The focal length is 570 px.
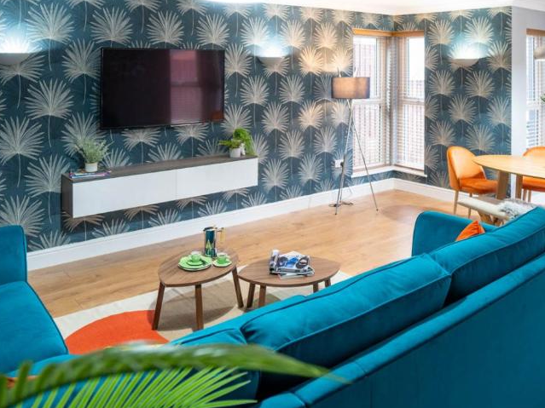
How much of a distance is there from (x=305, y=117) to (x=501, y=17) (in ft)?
8.04

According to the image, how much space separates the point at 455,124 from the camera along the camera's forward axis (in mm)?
7036

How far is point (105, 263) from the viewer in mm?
5088

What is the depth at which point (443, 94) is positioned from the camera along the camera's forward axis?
708 centimetres

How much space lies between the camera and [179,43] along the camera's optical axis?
18.0ft

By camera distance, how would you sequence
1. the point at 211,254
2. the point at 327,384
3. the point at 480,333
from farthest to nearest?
the point at 211,254, the point at 480,333, the point at 327,384

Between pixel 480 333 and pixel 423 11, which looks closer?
pixel 480 333

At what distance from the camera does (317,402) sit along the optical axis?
1.50 meters

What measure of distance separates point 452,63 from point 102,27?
4.13 meters

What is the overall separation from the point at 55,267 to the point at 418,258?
3.81m

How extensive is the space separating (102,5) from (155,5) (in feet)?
1.65

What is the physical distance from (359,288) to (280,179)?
4772mm

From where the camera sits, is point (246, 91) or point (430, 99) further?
point (430, 99)

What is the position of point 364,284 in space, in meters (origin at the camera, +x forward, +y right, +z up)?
(1.89, 0.30, -0.26)

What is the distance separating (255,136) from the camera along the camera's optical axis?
6.24 metres

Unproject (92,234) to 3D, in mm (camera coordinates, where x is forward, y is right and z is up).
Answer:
(5279, -1633, -277)

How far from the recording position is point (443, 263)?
2152mm

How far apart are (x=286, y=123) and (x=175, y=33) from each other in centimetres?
166

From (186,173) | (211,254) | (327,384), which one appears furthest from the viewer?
(186,173)

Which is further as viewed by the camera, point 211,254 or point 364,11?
point 364,11

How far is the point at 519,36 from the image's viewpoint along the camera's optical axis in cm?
633

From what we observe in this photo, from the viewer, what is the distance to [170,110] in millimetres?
5462

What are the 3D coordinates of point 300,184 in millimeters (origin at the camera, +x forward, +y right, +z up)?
(6810, 337, 234)
